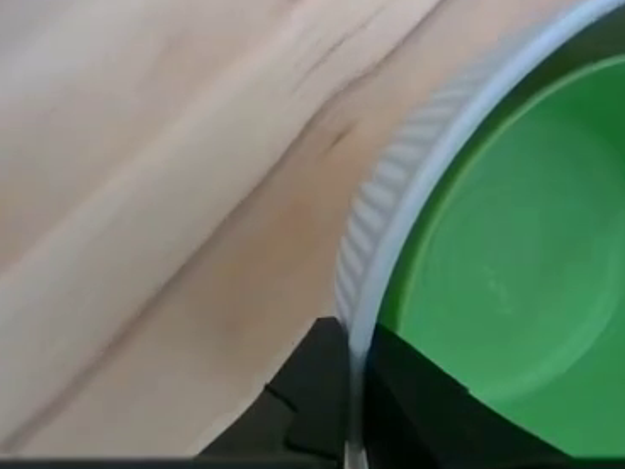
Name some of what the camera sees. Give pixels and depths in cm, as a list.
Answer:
- green bowl [600,252]: 15.7 cm

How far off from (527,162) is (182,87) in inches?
4.39

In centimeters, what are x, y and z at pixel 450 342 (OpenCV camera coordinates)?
(3.6, 2.9, 14.5)

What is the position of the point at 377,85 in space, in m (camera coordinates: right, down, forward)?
(0.025, -0.056, 0.211)

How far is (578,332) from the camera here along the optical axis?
15.9 centimetres

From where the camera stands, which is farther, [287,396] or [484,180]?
[484,180]

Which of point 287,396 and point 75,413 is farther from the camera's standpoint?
point 75,413

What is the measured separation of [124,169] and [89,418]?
83mm

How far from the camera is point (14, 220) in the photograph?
167 mm

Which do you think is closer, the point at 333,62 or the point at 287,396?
the point at 287,396

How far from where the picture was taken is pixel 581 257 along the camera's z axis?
155mm

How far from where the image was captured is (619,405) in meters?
0.15

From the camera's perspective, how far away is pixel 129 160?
0.587 feet

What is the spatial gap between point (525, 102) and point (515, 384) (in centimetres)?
7.9

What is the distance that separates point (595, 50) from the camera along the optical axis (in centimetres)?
12.3

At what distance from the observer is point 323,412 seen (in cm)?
6.8

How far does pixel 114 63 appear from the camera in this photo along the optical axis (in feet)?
0.58

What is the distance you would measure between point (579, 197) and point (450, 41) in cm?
10.0
